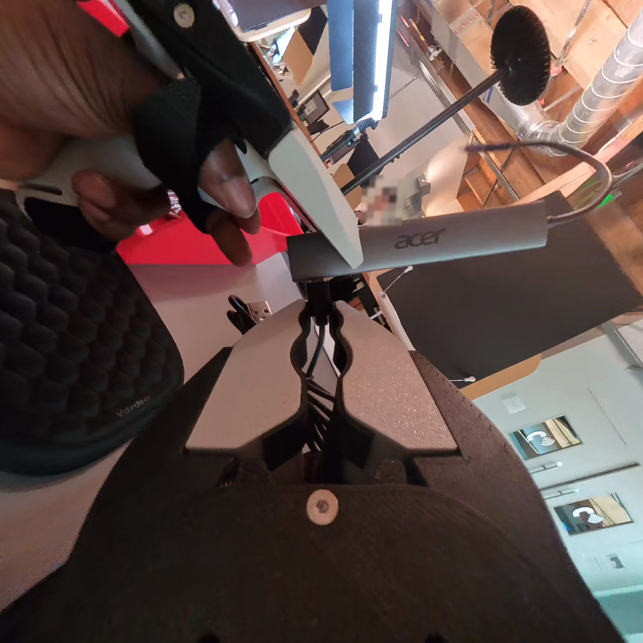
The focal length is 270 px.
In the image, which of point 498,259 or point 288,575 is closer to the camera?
point 288,575

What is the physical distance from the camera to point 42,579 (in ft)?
0.413

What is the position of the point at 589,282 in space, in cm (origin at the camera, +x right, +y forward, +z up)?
(54.3, 54.6, 8.0)

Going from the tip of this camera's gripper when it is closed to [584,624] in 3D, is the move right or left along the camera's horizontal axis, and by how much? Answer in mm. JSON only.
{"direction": "right", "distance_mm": 40}

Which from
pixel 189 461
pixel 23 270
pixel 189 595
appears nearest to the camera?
pixel 189 595

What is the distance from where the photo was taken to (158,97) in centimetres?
8.1

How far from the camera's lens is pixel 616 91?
1.794 meters

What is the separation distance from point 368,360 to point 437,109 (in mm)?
5954

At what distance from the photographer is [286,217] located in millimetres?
468

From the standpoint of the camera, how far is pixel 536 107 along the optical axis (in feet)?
8.682

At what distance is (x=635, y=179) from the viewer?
281.9cm

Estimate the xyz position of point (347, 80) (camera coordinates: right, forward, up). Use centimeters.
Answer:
(8.1, 83.7, 74.7)

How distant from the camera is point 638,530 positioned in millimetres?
3588

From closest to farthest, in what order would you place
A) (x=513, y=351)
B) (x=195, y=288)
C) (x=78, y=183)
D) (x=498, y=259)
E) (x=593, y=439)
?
1. (x=78, y=183)
2. (x=195, y=288)
3. (x=513, y=351)
4. (x=498, y=259)
5. (x=593, y=439)

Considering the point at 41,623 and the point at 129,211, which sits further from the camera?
the point at 129,211

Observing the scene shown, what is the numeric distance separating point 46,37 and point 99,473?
0.200m

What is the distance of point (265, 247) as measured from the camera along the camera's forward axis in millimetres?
400

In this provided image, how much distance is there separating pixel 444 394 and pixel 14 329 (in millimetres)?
214

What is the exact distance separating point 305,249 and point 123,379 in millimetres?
156

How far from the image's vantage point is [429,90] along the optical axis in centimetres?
452.4

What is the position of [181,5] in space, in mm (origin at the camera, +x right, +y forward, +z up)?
(-37, 72, 85)

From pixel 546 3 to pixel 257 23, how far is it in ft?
11.057

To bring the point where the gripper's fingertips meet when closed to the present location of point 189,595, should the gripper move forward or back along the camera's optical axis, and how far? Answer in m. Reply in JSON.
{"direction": "back", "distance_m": 0.105}

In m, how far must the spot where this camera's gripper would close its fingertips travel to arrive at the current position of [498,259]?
0.583

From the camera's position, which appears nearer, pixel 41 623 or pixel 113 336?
pixel 41 623

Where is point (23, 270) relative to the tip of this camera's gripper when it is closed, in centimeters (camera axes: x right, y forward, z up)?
(-17.9, 1.8, 2.3)

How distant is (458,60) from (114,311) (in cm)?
442.9
